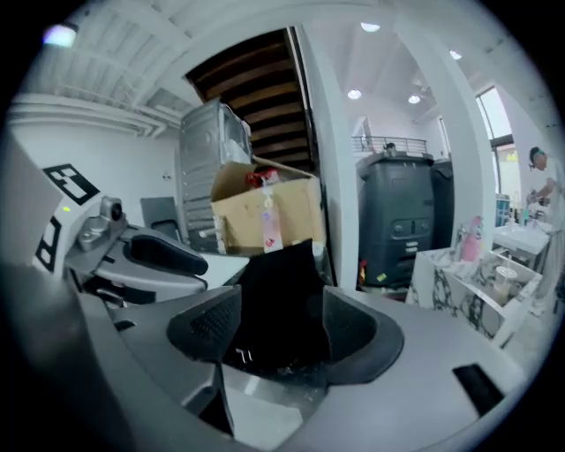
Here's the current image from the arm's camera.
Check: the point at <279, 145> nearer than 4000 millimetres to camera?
Yep.
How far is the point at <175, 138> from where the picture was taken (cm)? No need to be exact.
Roughly 197 centimetres from the viewpoint.
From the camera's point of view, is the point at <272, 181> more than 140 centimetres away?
Nope.
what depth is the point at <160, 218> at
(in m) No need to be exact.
Its depth is about 1.74 metres.
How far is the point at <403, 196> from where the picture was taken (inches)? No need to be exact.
I'd estimate 26 inches.
